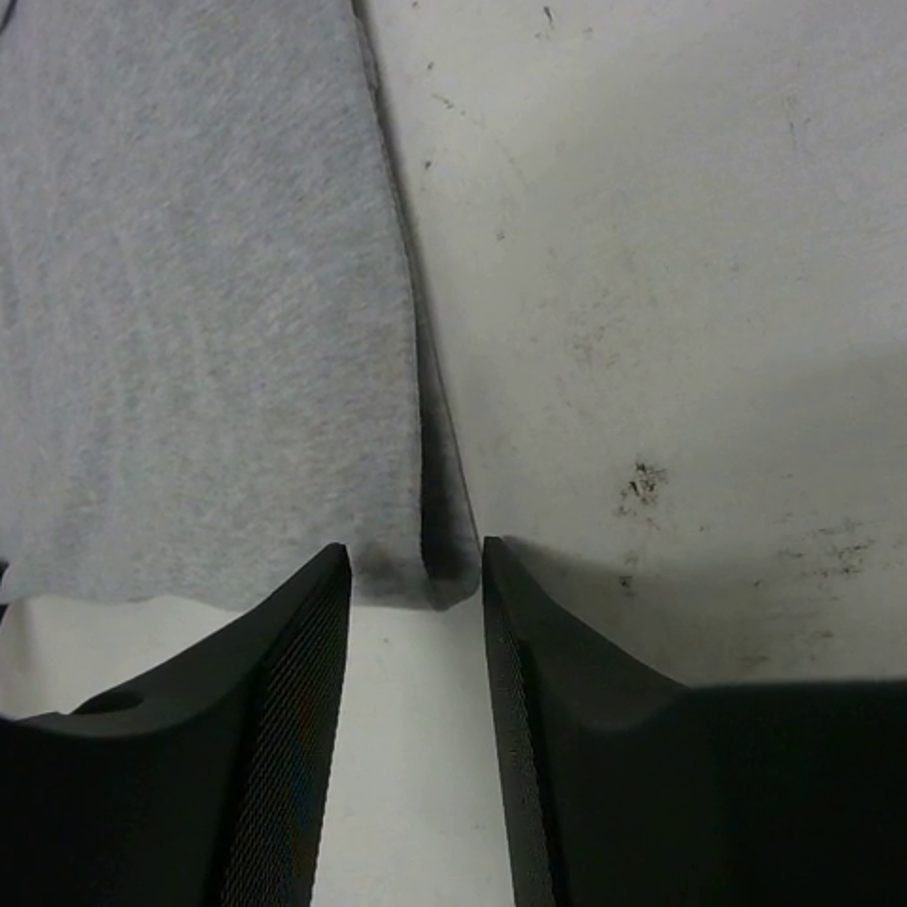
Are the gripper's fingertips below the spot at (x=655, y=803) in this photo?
no
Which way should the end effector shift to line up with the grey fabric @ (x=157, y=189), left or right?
left
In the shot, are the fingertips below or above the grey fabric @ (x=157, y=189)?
below
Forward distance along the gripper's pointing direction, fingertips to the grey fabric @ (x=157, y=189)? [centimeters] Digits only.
12.7
